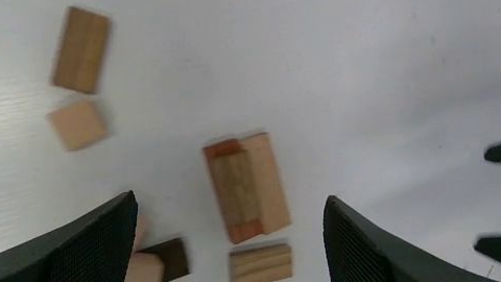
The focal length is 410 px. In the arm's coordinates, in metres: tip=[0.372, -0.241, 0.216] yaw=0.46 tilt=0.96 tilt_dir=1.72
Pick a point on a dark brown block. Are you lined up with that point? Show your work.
Dark brown block: at (169, 252)
Going straight down, the gripper lands at: (140, 174)
Gap right in the image ≈ 0.022 m
Gap up in the image ≈ -0.063 m
Image right, in the arm's axes = (cos(yaw), sin(yaw)) = (cos(0.46), sin(0.46)) = (0.896, 0.444)
Image up, in the arm's axes = (-sin(yaw), cos(yaw)) = (-0.444, 0.896)
Move = gap right · image right + gap up · image up = 0.022 · (0.896, 0.444) + (-0.063) · (-0.444, 0.896) = (0.048, -0.047) m
Goal = tip + move = (0.372, -0.241) + (0.048, -0.047) = (0.420, -0.288) m
Length of the move = √(0.048² + (-0.047)²) = 0.067 m
Lined up (within 0.02 m)? 0.067 ≥ 0.02, so no
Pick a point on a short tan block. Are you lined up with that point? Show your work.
Short tan block: at (79, 124)
Going straight down, the gripper lands at: (140, 174)
Gap right in the image ≈ -0.049 m
Gap up in the image ≈ 0.036 m
Image right, in the arm's axes = (cos(yaw), sin(yaw)) = (cos(0.46), sin(0.46)) = (0.896, 0.444)
Image up, in the arm's axes = (-sin(yaw), cos(yaw)) = (-0.444, 0.896)
Move = gap right · image right + gap up · image up = -0.049 · (0.896, 0.444) + 0.036 · (-0.444, 0.896) = (-0.060, 0.010) m
Goal = tip + move = (0.372, -0.241) + (-0.060, 0.010) = (0.312, -0.231) m
Length of the move = √((-0.060)² + 0.010²) = 0.061 m
Lined up (within 0.02 m)? 0.061 ≥ 0.02, so no
